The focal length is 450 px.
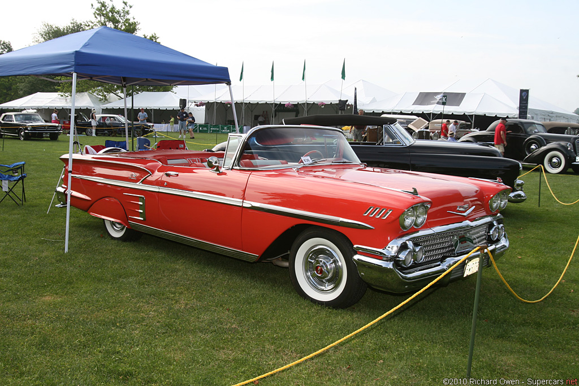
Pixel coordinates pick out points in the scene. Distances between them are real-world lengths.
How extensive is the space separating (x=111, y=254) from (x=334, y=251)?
2.83m

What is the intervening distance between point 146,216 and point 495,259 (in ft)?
11.6

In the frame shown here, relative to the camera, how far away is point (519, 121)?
15688 millimetres

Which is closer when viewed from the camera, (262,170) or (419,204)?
(419,204)

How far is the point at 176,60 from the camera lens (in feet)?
20.8

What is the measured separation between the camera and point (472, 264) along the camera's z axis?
136 inches

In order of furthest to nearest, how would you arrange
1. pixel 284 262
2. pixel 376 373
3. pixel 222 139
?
pixel 222 139 → pixel 284 262 → pixel 376 373

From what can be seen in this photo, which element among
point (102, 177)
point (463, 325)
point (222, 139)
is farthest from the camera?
point (222, 139)

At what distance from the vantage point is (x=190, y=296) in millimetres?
3938

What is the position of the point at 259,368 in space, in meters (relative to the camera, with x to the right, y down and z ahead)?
(-0.19, 1.09, 2.81)

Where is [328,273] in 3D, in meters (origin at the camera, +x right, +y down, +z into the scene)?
(0.32, 0.65, 3.62)

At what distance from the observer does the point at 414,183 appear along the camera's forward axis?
12.4 feet

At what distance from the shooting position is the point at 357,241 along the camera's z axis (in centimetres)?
332

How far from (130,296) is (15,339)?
0.96 metres

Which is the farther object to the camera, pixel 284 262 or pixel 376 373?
pixel 284 262

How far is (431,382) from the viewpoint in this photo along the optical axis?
2.68m

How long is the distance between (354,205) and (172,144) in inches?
160

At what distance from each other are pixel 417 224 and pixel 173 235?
2.58 m

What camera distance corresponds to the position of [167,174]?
475 cm

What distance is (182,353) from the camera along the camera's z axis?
9.77 ft

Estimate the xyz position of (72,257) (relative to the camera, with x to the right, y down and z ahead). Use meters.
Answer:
(-2.36, 0.70, 4.90)

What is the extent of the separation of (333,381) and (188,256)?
2824mm
